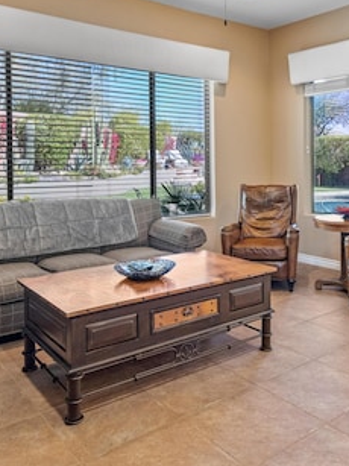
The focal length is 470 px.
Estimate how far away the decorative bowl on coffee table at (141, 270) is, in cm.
292.4
